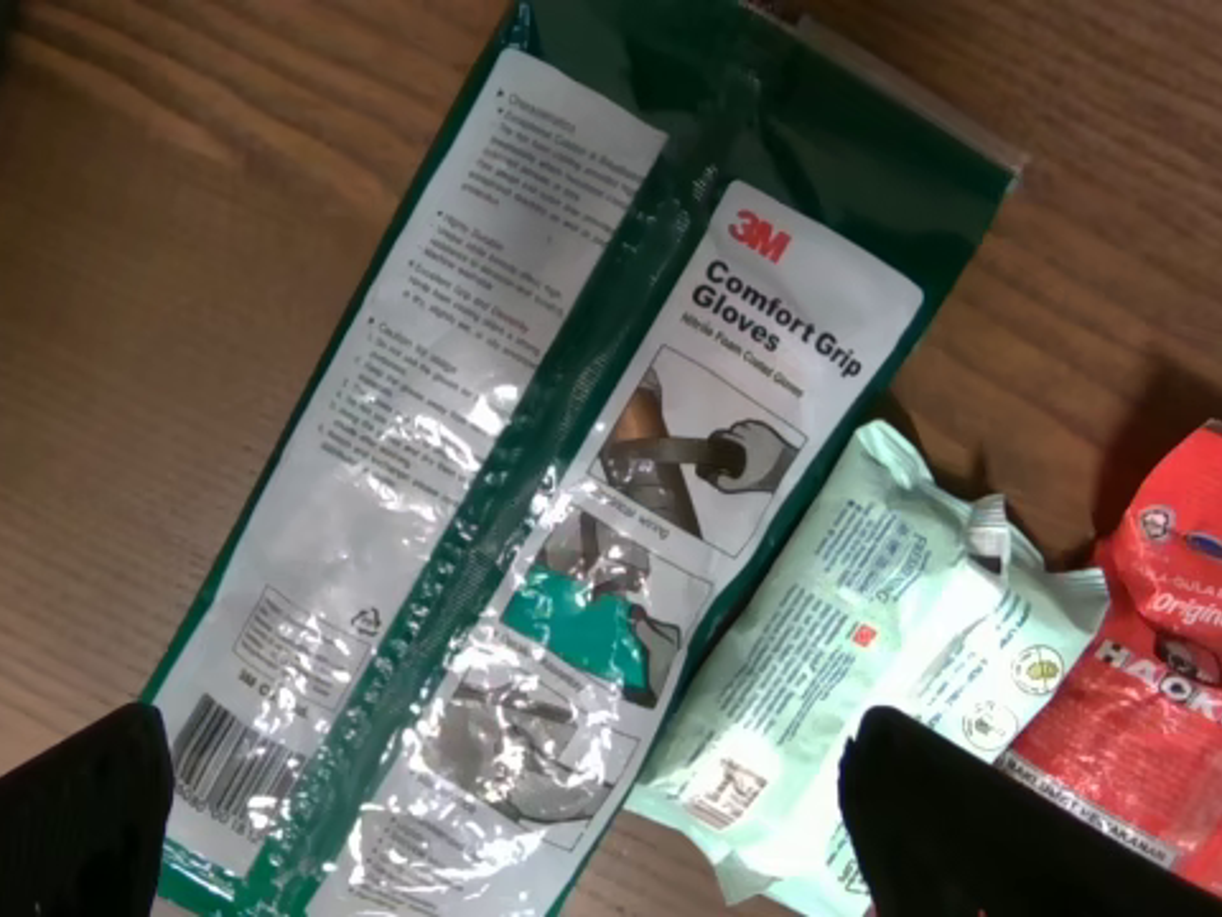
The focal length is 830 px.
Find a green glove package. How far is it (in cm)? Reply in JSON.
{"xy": [683, 238], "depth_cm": 21.1}
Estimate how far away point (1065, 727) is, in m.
0.212
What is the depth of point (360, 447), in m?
0.225
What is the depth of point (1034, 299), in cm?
22.5
